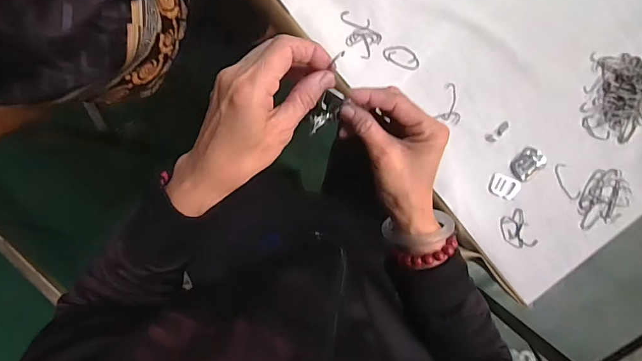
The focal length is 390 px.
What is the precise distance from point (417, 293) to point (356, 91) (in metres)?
0.201

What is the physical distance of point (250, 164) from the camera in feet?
0.877

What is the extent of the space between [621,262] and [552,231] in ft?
4.040

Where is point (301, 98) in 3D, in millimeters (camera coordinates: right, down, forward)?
(-14, -56, 268)

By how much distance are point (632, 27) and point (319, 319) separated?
1.644ft

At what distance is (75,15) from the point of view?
0.257 metres

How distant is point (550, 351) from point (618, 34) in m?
0.832

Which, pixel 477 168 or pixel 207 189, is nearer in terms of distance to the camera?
pixel 207 189

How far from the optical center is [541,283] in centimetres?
51.4

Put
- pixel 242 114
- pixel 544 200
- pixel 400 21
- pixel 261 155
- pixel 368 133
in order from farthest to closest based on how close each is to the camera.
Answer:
1. pixel 544 200
2. pixel 400 21
3. pixel 368 133
4. pixel 261 155
5. pixel 242 114

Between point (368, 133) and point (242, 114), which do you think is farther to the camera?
point (368, 133)

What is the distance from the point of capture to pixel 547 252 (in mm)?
504

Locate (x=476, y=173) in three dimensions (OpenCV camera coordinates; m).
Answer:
(0.188, -0.009, 0.485)

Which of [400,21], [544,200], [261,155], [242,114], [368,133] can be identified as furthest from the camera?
[544,200]

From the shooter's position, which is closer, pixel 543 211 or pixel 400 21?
pixel 400 21

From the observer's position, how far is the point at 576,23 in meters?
0.471

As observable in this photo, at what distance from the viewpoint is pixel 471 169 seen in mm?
484

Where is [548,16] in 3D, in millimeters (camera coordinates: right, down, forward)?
(263, -191, 470)

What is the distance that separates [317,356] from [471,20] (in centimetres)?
40.2

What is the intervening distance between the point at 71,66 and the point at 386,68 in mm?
338

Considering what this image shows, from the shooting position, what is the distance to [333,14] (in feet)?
1.459

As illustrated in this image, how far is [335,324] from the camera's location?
28.9 centimetres

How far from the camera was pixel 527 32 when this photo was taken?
471 millimetres
